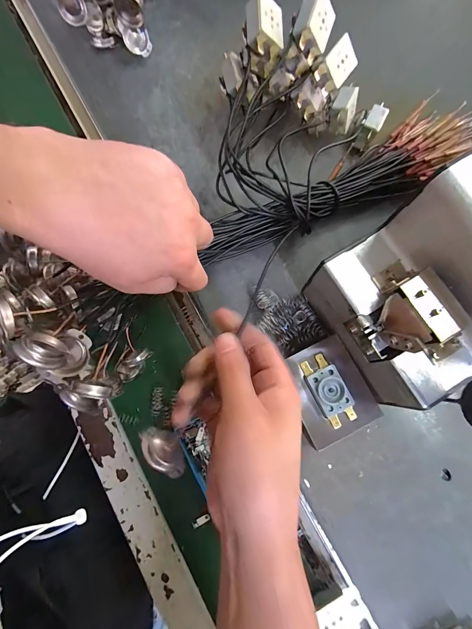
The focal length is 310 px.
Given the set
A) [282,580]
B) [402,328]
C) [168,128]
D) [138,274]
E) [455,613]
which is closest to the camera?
[282,580]

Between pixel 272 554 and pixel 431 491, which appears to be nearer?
pixel 272 554

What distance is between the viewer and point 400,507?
272 mm

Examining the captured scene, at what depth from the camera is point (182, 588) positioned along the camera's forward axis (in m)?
0.29

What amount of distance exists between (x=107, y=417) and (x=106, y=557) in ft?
0.43

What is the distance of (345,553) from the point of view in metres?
0.27

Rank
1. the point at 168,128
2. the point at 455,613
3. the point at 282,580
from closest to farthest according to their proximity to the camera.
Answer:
the point at 282,580 < the point at 455,613 < the point at 168,128

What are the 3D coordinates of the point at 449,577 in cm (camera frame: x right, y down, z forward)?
(17.9, 22.0, 25.9)

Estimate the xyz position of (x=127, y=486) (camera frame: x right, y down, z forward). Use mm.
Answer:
(-107, 170, 306)

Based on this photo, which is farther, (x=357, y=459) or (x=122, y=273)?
(x=357, y=459)

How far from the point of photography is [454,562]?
0.858ft

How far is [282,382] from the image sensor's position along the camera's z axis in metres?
0.20

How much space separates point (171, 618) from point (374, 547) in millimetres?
194

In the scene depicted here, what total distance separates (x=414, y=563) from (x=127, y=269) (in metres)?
0.33

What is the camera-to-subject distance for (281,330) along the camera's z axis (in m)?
0.29

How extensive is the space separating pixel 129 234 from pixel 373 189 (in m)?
0.24

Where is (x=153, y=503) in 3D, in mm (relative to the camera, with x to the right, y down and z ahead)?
(-81, 185, 302)

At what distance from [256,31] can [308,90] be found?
0.217 feet

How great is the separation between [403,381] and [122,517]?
285mm

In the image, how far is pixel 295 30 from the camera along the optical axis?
0.844 feet

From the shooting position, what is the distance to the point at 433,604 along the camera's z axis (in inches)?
10.07

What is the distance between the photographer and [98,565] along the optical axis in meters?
0.29

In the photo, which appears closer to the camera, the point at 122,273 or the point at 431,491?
the point at 122,273
